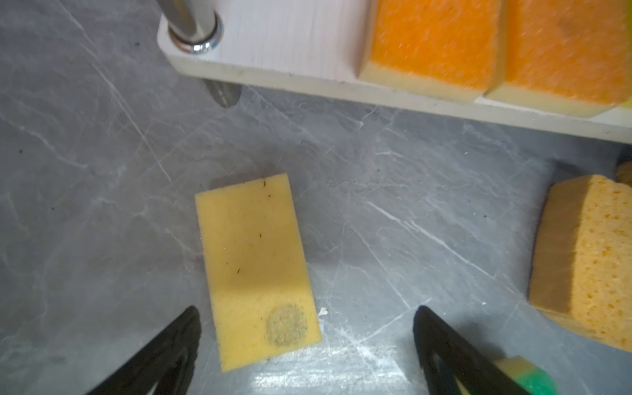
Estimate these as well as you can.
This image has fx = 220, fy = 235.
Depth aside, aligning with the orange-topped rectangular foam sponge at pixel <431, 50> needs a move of 6.8 cm to the right and 9.9 cm up.
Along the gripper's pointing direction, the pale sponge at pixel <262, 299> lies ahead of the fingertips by 4.6 cm.
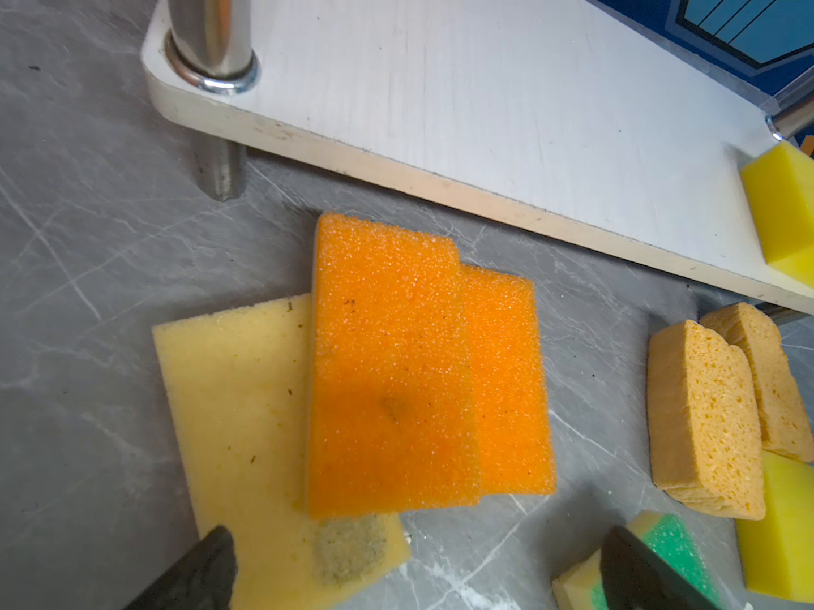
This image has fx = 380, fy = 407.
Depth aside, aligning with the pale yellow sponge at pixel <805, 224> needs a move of 26.4 cm to the right and 3.3 cm up.
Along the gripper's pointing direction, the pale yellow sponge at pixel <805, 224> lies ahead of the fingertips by 19.6 cm.
